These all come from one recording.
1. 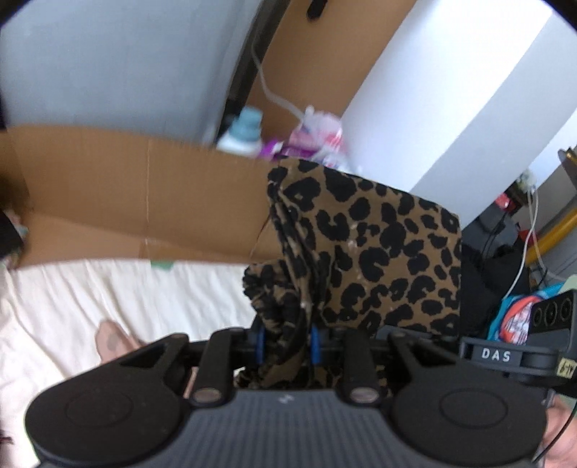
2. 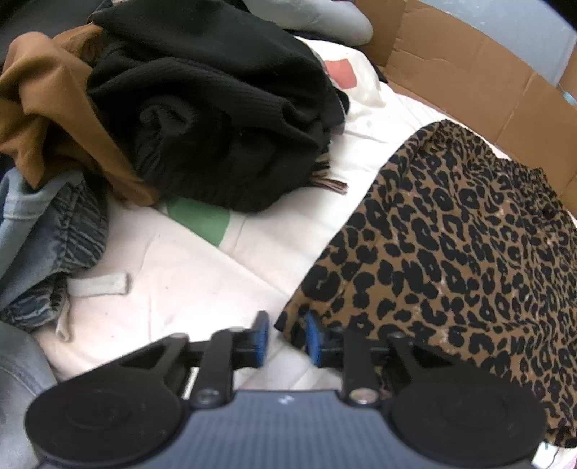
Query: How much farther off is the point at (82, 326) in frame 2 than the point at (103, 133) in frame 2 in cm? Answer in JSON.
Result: {"result_cm": 2.0}
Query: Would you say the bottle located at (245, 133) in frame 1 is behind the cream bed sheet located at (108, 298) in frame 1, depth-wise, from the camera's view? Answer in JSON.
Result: {"result": true}
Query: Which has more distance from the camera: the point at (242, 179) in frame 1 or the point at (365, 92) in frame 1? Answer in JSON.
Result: {"result": "point at (365, 92) in frame 1"}
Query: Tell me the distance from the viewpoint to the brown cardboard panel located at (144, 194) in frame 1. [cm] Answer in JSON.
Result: {"result_cm": 35.8}
